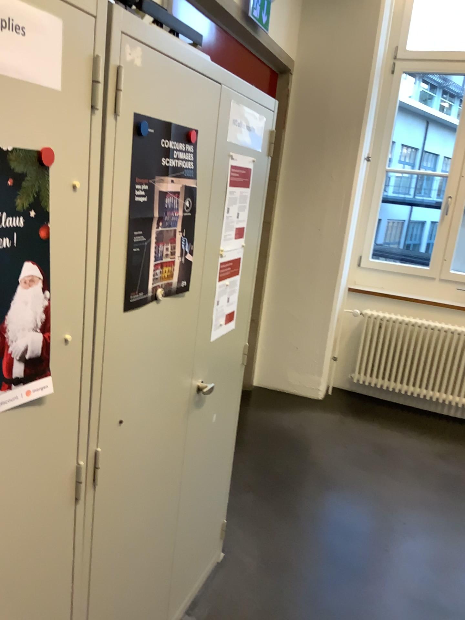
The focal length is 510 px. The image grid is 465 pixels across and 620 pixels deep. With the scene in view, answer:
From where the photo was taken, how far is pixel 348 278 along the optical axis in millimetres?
4160

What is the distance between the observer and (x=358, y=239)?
407 cm

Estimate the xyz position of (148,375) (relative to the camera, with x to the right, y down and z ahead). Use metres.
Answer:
(-0.22, 0.19, 1.33)

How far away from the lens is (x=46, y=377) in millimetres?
918

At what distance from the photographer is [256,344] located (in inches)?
163

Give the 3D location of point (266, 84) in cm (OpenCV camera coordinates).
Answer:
(23, -143, 337)

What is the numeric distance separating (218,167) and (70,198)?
2.24 feet

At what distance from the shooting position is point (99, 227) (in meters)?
1.01

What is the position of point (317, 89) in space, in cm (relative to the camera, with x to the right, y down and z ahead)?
(61, -151, 363)

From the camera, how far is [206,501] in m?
2.00

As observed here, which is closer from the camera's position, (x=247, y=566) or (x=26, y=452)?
(x=26, y=452)

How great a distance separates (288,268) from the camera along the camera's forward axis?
3.97 metres

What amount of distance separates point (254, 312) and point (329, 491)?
155 cm

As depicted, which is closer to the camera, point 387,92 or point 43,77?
point 43,77

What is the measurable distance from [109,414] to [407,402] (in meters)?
3.35

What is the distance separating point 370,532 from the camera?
8.25 feet

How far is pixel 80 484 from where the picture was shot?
1.12 m

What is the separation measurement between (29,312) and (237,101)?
0.98 m

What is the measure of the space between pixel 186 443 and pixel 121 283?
0.80 metres

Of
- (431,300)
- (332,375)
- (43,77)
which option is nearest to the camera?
(43,77)

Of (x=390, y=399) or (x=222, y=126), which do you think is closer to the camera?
(x=222, y=126)

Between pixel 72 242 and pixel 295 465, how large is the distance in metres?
2.48

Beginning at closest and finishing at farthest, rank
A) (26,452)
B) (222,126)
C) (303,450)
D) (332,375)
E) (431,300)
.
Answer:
1. (26,452)
2. (222,126)
3. (303,450)
4. (431,300)
5. (332,375)
